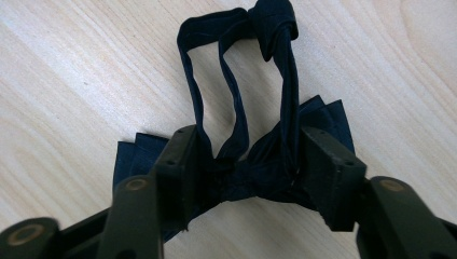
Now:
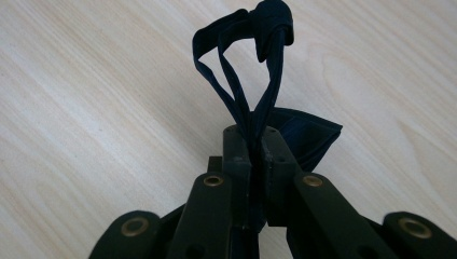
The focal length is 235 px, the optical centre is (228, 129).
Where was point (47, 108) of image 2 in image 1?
[14, 52]
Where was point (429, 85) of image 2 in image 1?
out of view
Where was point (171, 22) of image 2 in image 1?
out of view
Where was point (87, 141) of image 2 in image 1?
[70, 98]
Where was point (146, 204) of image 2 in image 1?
hidden
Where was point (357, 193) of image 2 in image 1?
[424, 177]
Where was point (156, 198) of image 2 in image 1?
hidden
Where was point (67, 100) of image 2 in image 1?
[39, 42]
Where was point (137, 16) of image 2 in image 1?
out of view
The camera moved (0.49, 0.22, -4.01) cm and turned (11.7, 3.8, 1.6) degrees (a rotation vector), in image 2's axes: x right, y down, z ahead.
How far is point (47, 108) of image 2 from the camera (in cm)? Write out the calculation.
Match in image 1: (14, 52)
Lens distortion: small
Corrected for the turn = (14, 52) rotated by (-11.7, -3.8, -1.6) degrees = (-7, 105)
Shift in x = -7 - 47 = -54 px
Pixels from centre = -7 - 228 = -235 px
Depth = (focal length * move right - pixels from centre * move ahead) / shift = (235 * 0.49 - (-235) * (-4.01)) / (-54) = (115.15 - 942.35) / (-54) = -827.2 / (-54) = 15.3 cm
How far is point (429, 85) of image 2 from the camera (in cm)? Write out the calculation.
Match in image 1: out of view, so can't triangulate
Depth ≈ 16.5 cm
